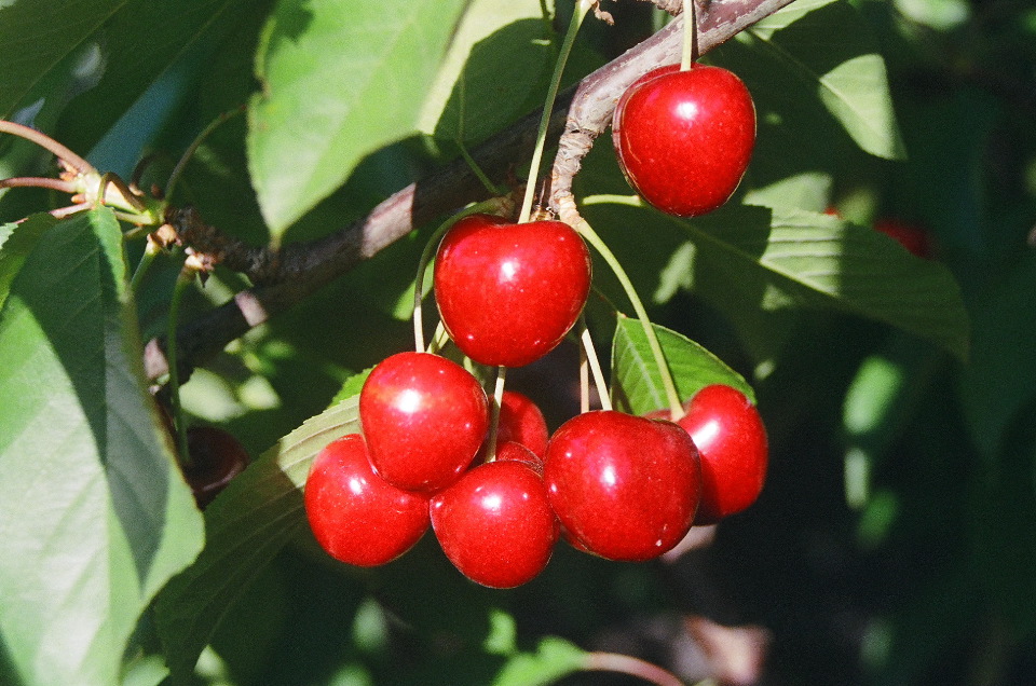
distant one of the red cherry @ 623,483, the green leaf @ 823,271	the green leaf
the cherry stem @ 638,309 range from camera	8.5 inches
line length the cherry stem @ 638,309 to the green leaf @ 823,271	1.7 inches
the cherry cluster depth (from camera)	7.5 inches
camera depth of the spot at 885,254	9.2 inches
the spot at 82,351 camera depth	7.3 inches
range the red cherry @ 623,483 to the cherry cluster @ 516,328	1.1 inches
